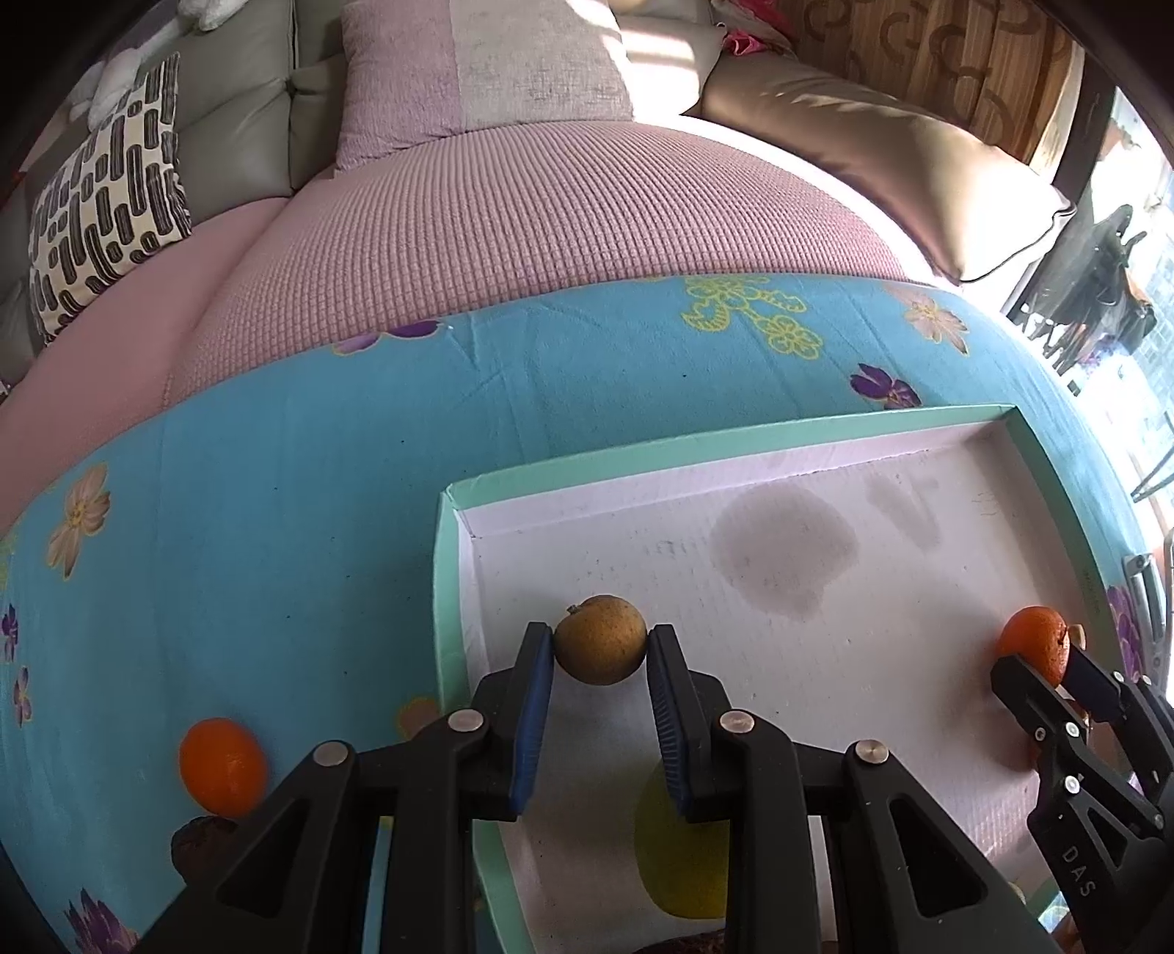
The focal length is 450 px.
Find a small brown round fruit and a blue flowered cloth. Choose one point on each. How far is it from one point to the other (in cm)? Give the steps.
Small brown round fruit: pixel (601, 641), depth ~ 11.3 cm
Blue flowered cloth: pixel (238, 558), depth ~ 14.2 cm
Offset in the image plane ~ 14.9 cm
Depth offset = 14.2 - 11.3 = 2.9 cm
Total distance = sqrt(offset in the image plane**2 + depth offset**2) = sqrt(14.9**2 + 2.9**2) = 15.2 cm
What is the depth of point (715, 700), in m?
0.090
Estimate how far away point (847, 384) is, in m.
0.196
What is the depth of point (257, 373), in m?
0.188
